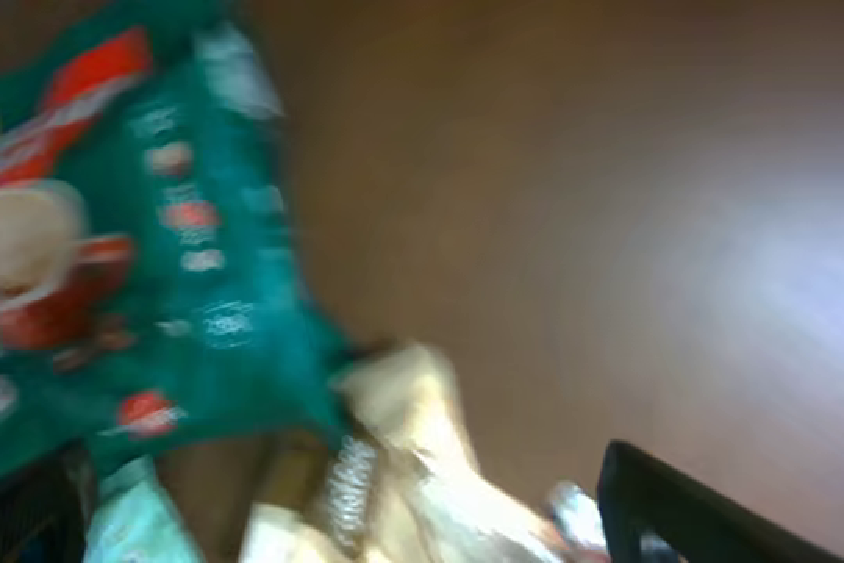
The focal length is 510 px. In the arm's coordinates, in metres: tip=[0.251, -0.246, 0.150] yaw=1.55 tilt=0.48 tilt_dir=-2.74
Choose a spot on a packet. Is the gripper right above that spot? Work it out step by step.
Packet: pixel (111, 326)
Where the gripper would land: (413, 361)
Error right in the picture ≈ -0.117 m
Error up in the picture ≈ 0.017 m
Picture right, in the arm's axes = (cos(yaw), sin(yaw)) = (cos(1.55), sin(1.55)) = (0.021, 1.000)
Picture up, in the arm's axes = (-sin(yaw), cos(yaw)) = (-1.000, 0.021)
Move = error right · picture right + error up · picture up = -0.117 · (0.021, 1.000) + 0.017 · (-1.000, 0.021) = (-0.019, -0.117) m
New position = tip + move = (0.251, -0.246) + (-0.019, -0.117) = (0.232, -0.363) m
Length of the move = √((-0.019)² + (-0.117)²) = 0.119 m
Lined up (within 0.02 m)? 0.119 ≥ 0.02, so no
